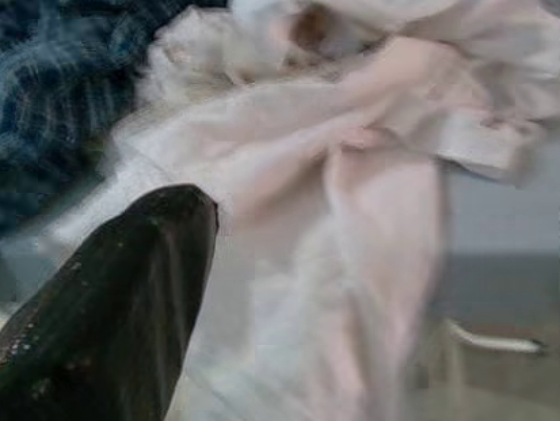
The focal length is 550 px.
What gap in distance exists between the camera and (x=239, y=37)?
36.0cm

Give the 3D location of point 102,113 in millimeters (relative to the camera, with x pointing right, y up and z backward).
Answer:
(-114, 63, -373)

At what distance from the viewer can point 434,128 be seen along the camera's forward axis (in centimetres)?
33.4

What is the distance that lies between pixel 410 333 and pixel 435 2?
0.213m

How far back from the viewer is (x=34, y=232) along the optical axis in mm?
325

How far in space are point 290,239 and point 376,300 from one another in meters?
0.059

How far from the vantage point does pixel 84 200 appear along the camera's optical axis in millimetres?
349

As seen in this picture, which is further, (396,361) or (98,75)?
(98,75)

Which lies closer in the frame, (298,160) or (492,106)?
(298,160)

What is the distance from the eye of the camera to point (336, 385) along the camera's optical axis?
0.784ft

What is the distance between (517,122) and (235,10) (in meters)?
0.208

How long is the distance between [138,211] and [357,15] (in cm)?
27.9

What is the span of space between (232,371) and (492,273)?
13.0 cm

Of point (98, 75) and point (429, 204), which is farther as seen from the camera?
point (98, 75)

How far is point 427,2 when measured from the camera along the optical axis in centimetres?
34.5

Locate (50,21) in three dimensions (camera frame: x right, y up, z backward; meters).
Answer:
(-0.165, 0.137, -0.418)

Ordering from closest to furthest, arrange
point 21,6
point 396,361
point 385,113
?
point 396,361 → point 385,113 → point 21,6

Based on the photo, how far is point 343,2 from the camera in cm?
32.7

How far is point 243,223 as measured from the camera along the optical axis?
0.957 ft

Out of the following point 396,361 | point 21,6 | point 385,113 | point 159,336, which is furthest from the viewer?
point 21,6

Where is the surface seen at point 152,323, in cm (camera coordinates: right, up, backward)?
(-1.7, -1.5, -7.6)

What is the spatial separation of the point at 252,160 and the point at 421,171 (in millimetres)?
102

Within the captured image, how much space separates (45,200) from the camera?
35.1 centimetres
